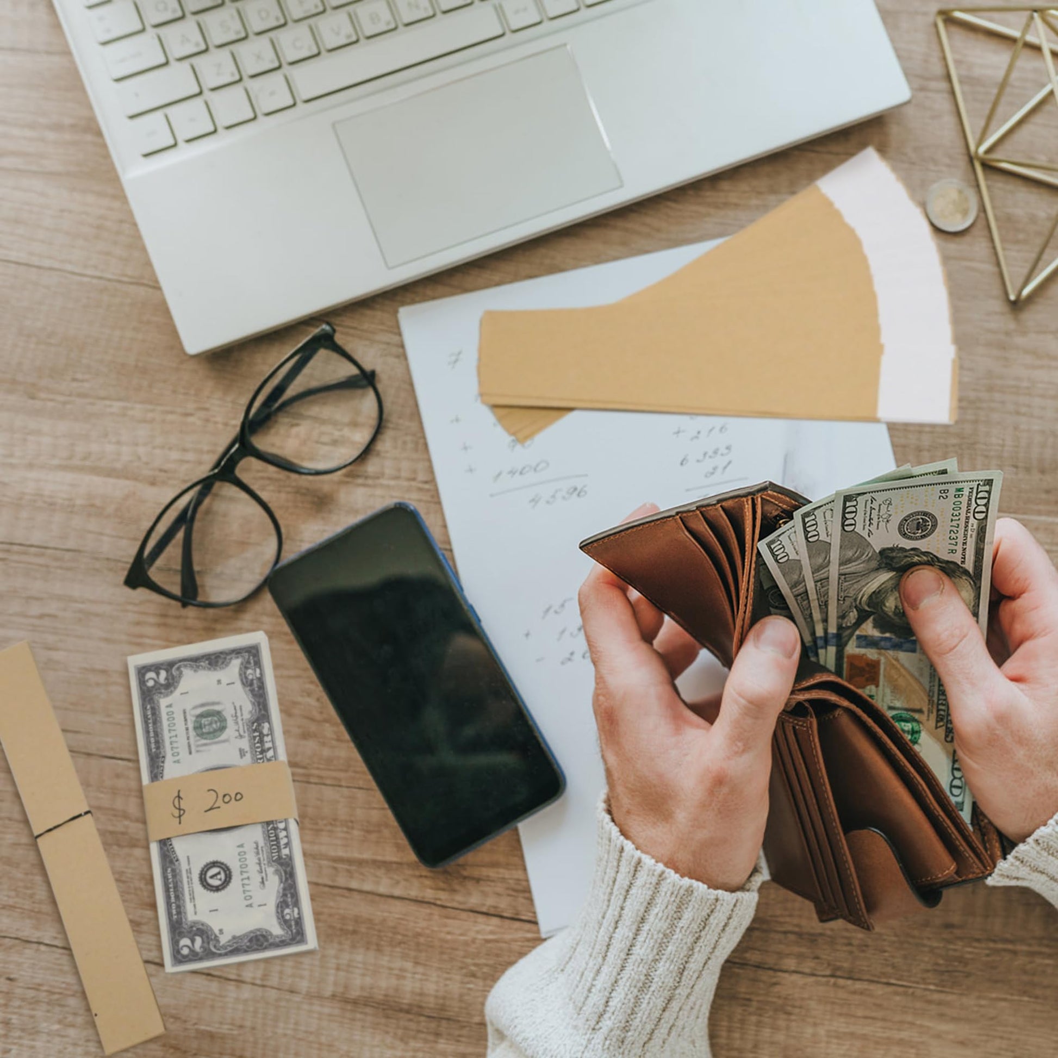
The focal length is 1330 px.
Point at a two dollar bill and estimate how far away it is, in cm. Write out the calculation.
Position in the image: (234, 860)
Edges: (199, 645), (240, 962)
Size in pixels = sqrt((240 - 199)^2 + (962 - 645)^2) = 320 px
True size: about 15.1 cm
Depth = focal length * true size / size in pixels = 1330 * 15.1 / 320 = 62.8 cm
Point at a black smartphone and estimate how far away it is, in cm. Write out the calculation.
Position in the image: (415, 685)
Edges: (335, 535), (497, 831)
Size in pixels = sqrt((497 - 335)^2 + (831 - 535)^2) = 337 px
True size: about 15.7 cm
Depth = focal length * true size / size in pixels = 1330 * 15.7 / 337 = 62.0 cm
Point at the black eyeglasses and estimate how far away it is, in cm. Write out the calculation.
Position in the image: (226, 508)
Edges: (165, 597), (353, 358)
Size in pixels = sqrt((353 - 165)^2 + (597 - 358)^2) = 304 px
True size: about 14.6 cm
Depth = focal length * true size / size in pixels = 1330 * 14.6 / 304 = 63.9 cm
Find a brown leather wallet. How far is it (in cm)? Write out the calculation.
Position in the image: (822, 732)
Edges: (666, 513), (923, 903)
Size in pixels = sqrt((923 - 666)^2 + (903 - 513)^2) = 467 px
True size: about 18.5 cm
Depth = focal length * true size / size in pixels = 1330 * 18.5 / 467 = 52.7 cm
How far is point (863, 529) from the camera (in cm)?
51.1
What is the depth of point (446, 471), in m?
0.64
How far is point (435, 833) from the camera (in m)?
0.62
